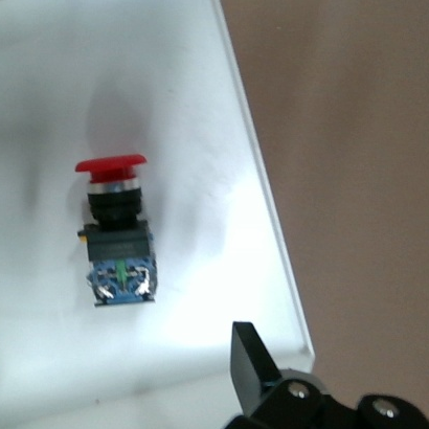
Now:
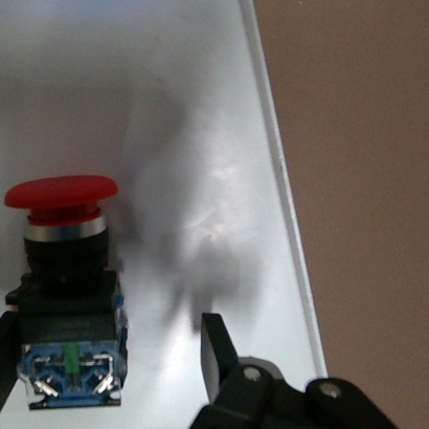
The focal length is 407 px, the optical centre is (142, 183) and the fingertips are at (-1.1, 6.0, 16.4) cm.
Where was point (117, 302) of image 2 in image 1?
[149, 236]
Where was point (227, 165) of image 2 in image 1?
[220, 146]
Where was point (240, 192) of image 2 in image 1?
[229, 163]
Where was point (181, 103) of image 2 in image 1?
[185, 104]
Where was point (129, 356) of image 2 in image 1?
[158, 275]
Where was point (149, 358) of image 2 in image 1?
[171, 281]
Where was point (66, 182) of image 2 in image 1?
[112, 157]
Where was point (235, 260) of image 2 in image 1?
[228, 211]
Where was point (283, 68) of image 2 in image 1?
[255, 76]
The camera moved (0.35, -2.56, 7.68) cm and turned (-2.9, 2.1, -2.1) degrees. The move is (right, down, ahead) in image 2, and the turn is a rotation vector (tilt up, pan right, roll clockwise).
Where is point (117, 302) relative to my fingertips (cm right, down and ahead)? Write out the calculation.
Match in image 1: (149, 236)
Lens distortion: small
Corrected for the turn = (149, 236) rotated by (2.9, -2.1, 2.1) degrees = (133, 215)
Disparity in y = 215 - 302 = -87 px
Pixels from centre = 215 - 183 = 32 px
Depth = (focal length * move down - pixels from centre * move ahead) / disparity = (407 * (-2.56) - 32 * 7.68) / (-87) = (-1041.92 - 245.76) / (-87) = -1287.68 / (-87) = 14.8 cm
Right of the camera = (x - centre x) * depth / focal length = (117 - 142) * 14.8 / 407 = -0.9 cm
Down from the camera = (y - centre y) * depth / focal length = (302 - 183) * 14.8 / 407 = 4.3 cm
From the fingertips = (right, down, depth) - fingertips = (-0.9, 4.3, 14.8) - (-1.1, 6.0, 16.4) = (0.2, -1.7, -1.6) cm
Would closing now pinch that exact spot? no
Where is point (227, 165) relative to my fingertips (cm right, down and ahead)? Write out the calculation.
Match in image 1: (220, 146)
Lens distortion: small
Corrected for the turn = (220, 146) rotated by (2.9, -2.1, 2.1) degrees = (207, 128)
Disparity in y = 128 - 165 = -37 px
Pixels from centre = 128 - 183 = -55 px
Depth = (focal length * move down - pixels from centre * move ahead) / disparity = (407 * (-2.56) - (-55) * 7.68) / (-37) = (-1041.92 - (-422.4)) / (-37) = -619.52 / (-37) = 16.7 cm
Right of the camera = (x - centre x) * depth / focal length = (227 - 142) * 16.7 / 407 = 3.5 cm
Down from the camera = (y - centre y) * depth / focal length = (165 - 183) * 16.7 / 407 = -0.7 cm
From the fingertips = (right, down, depth) - fingertips = (3.5, -0.7, 16.7) - (-1.1, 6.0, 16.4) = (4.6, -6.7, 0.3) cm
Would closing now pinch that exact spot? no
